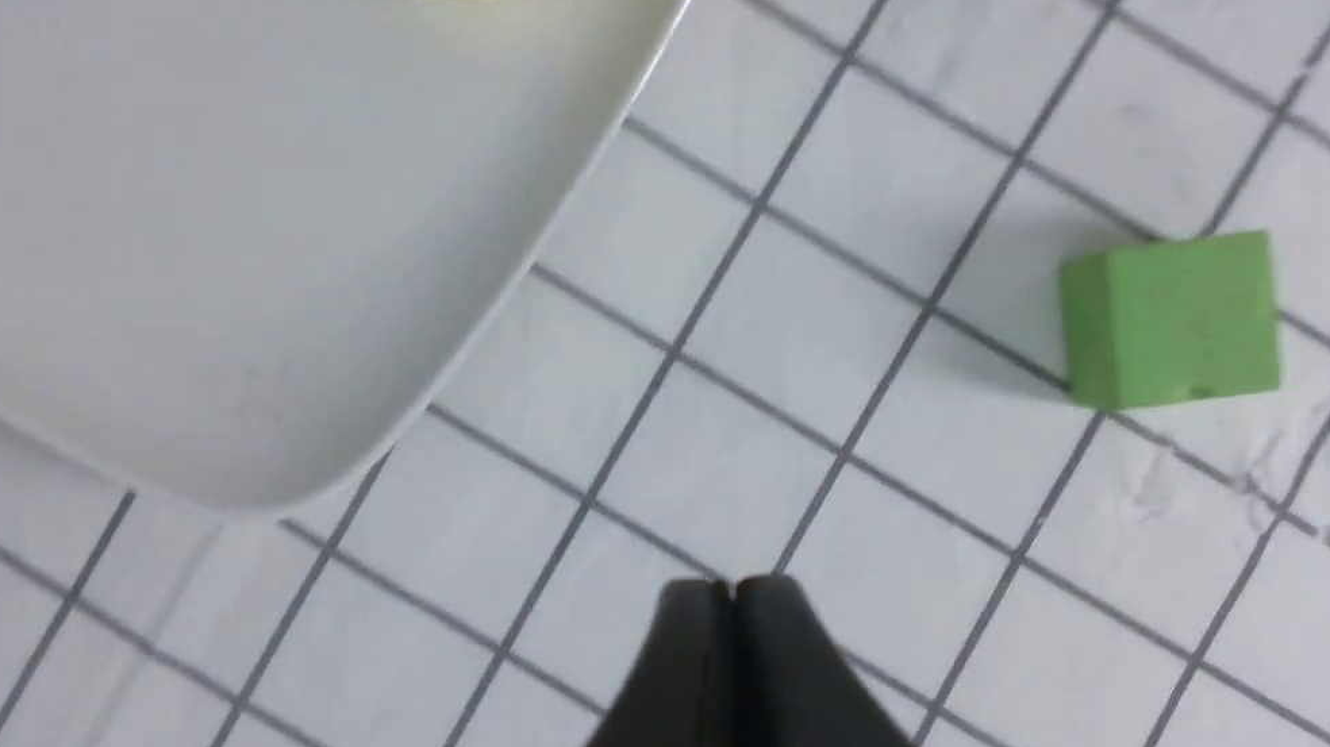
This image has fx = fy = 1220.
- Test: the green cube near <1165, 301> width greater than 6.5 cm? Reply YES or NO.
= NO.
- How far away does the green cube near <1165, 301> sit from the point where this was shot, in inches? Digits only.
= 10.5
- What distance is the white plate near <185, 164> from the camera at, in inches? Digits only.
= 11.7
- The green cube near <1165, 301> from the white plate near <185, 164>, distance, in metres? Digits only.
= 0.230
